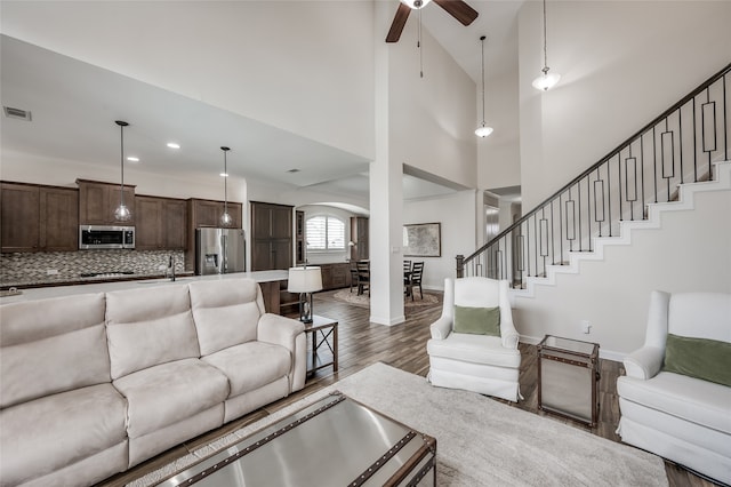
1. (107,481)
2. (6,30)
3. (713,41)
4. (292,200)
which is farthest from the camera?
(292,200)

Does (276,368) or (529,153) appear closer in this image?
(276,368)

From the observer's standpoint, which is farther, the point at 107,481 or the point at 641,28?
the point at 641,28

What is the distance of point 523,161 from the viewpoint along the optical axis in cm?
500

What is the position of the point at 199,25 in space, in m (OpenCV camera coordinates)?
(-1.73, -2.27, 2.97)

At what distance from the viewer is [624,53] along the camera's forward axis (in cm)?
424

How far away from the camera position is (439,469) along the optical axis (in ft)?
5.79

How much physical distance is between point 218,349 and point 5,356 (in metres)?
1.27

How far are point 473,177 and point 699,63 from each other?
4197 mm

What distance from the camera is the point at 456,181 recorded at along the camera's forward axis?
6.89 metres

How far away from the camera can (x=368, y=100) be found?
5012 mm

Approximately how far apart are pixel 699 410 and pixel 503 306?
143cm

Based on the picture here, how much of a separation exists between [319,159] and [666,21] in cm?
535

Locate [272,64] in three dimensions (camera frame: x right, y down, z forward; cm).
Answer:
(-118, -226, 361)

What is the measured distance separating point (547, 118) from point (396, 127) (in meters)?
2.51

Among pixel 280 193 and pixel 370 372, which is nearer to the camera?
pixel 370 372

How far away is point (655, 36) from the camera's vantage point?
4.04m

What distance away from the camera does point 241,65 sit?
3316mm

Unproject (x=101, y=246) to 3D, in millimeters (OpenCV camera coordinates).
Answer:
(-4719, 51, 5090)

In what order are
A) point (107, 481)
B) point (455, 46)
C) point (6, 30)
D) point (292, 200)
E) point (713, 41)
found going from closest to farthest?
point (107, 481) → point (6, 30) → point (713, 41) → point (455, 46) → point (292, 200)

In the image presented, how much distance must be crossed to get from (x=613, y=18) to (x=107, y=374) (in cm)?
745

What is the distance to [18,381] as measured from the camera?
1.75m

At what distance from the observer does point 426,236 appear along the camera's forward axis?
894 cm
